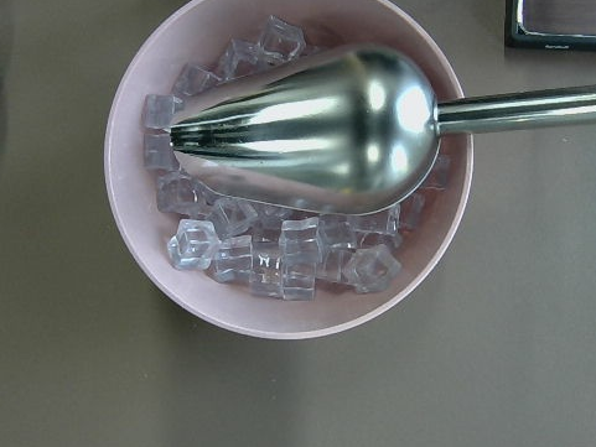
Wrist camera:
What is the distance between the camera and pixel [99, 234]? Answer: The camera is 417 millimetres from pixel [99, 234].
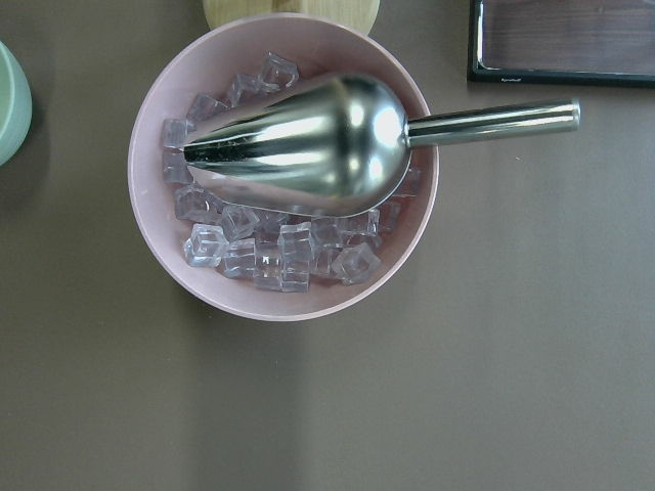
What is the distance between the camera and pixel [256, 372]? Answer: The camera is 395 millimetres from pixel [256, 372].
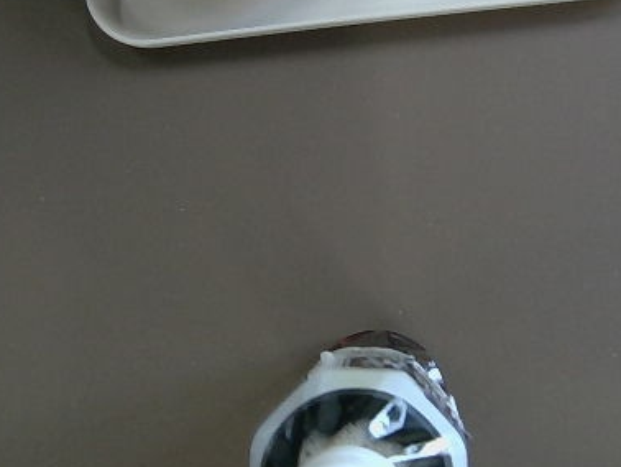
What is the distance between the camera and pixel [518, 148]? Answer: The camera is 379 millimetres from pixel [518, 148].
